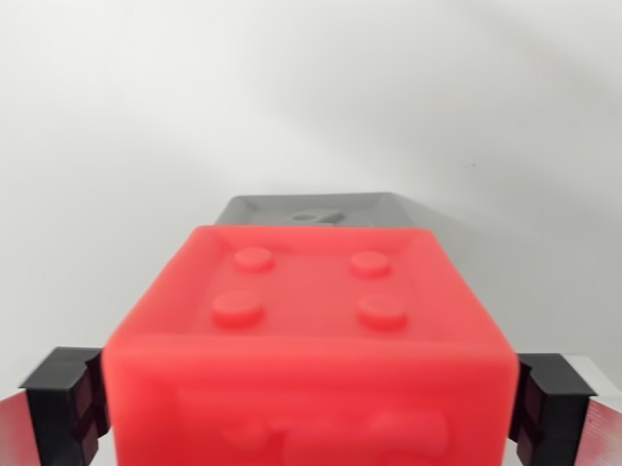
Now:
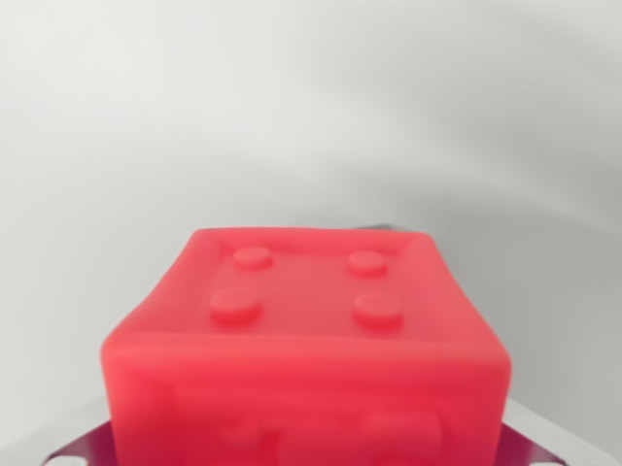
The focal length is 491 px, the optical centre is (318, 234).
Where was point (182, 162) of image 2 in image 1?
[101, 68]
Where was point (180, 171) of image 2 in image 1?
[97, 81]
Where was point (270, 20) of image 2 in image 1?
out of view
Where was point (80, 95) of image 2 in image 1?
out of view
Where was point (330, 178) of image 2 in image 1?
[316, 117]
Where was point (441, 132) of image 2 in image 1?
[482, 67]
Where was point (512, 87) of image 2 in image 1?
[590, 13]
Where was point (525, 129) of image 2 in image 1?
[600, 77]
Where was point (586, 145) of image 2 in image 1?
out of view
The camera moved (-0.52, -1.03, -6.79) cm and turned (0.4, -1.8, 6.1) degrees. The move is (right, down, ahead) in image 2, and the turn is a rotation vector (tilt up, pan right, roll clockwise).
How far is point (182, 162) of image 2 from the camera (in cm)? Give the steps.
In image 1: (101, 68)
Lens distortion: small
With the camera's turn undone = (101, 68) rotated by (-0.4, 1.8, -6.1) degrees = (104, 97)
Parallax in x = 104 − 182 = -78 px
Pixels from centre = 104 − 318 = -214 px
Depth = (focal length × move right − pixels from centre × move ahead) ÷ parallax = (491 × (-0.52) − (-214) × (-6.79)) ÷ (-78) = (-255.32 − 1453.06) ÷ (-78) = -1708.38 ÷ (-78) = 21.9 cm
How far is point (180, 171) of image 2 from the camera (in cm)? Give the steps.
In image 1: (97, 81)
Lens distortion: small
With the camera's turn undone = (97, 81) rotated by (-0.4, 1.8, -6.1) degrees = (101, 110)
Parallax in x = 101 − 180 = -79 px
Pixels from centre = 101 − 318 = -217 px
Depth = (focal length × move right − pixels from centre × move ahead) ÷ parallax = (491 × (-0.52) − (-217) × (-6.79)) ÷ (-79) = (-255.32 − 1473.43) ÷ (-79) = -1728.75 ÷ (-79) = 21.9 cm
